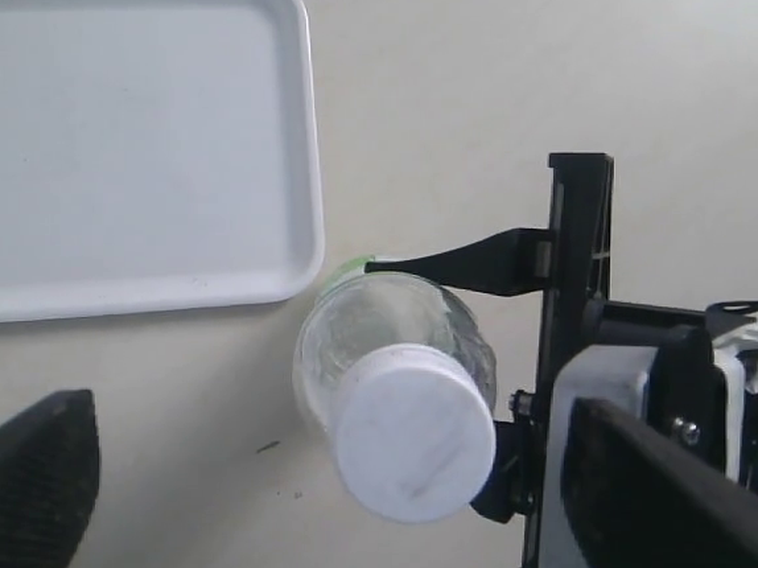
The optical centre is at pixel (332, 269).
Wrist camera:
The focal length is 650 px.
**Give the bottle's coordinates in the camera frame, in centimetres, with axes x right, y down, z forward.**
1.4, 2.2, 14.8

